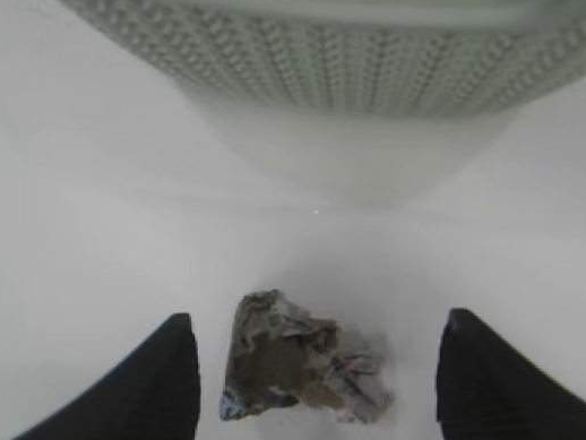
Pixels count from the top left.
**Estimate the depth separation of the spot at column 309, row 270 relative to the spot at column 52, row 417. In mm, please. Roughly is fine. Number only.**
79

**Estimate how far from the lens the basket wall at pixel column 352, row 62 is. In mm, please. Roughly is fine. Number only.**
110

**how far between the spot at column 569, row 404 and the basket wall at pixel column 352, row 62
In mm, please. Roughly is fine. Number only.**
71

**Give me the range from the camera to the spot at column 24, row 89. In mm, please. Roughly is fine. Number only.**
180

